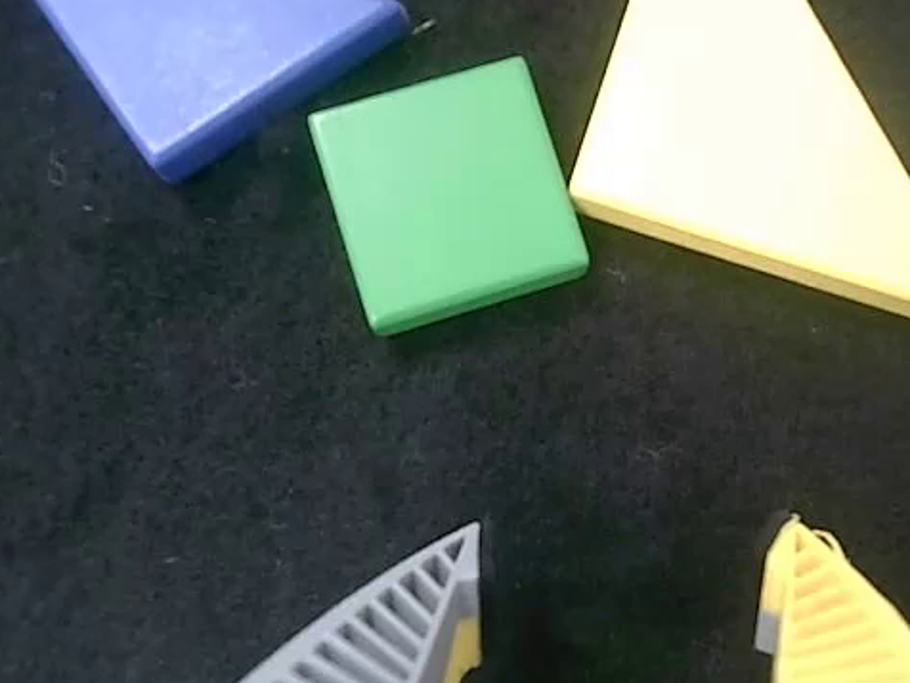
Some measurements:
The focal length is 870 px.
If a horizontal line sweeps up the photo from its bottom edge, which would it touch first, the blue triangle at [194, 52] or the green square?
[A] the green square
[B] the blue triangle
[A] the green square
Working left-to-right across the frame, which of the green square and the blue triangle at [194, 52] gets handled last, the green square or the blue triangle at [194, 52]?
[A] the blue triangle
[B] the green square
[B] the green square
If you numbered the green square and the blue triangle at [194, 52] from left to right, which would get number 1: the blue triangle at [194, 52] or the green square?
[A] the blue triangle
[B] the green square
[A] the blue triangle
